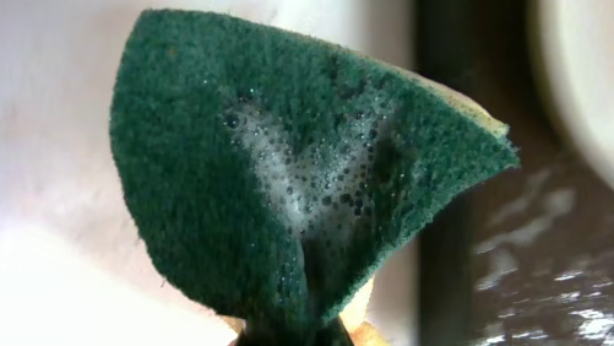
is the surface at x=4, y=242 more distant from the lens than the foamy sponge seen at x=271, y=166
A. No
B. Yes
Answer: B
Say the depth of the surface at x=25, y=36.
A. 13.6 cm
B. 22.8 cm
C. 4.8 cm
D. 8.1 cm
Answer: A
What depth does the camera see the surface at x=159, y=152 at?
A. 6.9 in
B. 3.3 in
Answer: B
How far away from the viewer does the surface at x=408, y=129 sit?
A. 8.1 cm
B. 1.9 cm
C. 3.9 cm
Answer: A
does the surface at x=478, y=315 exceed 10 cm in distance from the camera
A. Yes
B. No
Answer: A
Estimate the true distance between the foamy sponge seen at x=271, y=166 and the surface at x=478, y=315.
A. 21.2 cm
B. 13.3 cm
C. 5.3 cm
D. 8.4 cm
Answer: B
